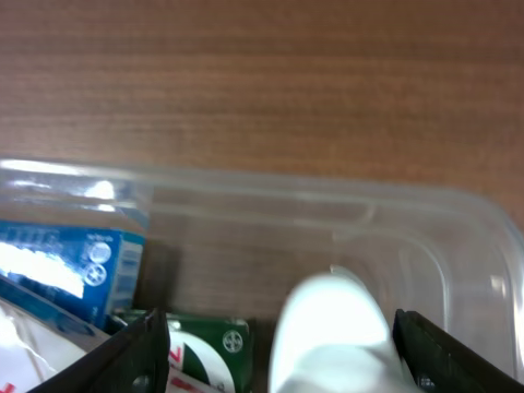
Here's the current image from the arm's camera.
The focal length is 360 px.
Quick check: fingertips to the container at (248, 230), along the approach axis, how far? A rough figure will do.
The approach-axis offset between the TCP and the container at (248, 230) is 10 centimeters.
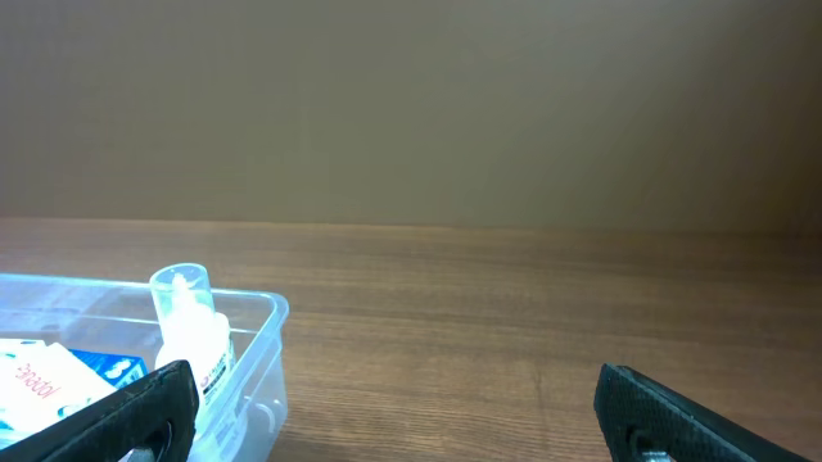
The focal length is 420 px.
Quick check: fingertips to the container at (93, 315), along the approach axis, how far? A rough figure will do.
The approach-axis offset between the TCP and the container at (93, 315) is 20 centimeters.
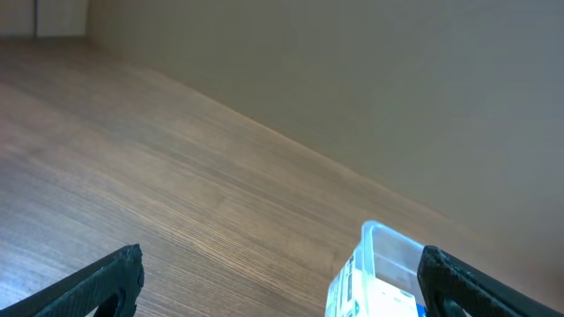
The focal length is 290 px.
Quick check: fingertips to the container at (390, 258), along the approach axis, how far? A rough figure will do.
The approach-axis offset between the TCP and the container at (390, 258) is 16 centimeters.
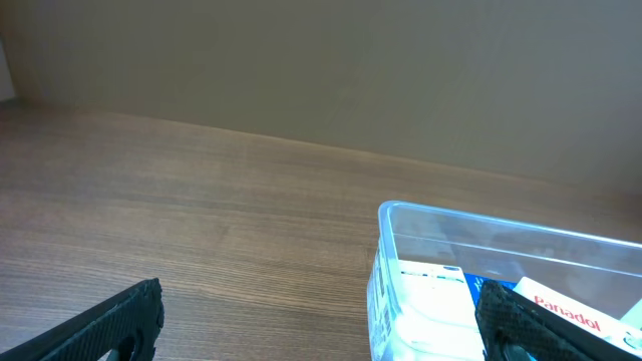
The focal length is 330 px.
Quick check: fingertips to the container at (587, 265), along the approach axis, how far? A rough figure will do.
The approach-axis offset between the TCP and the container at (587, 265) is 19 centimeters.
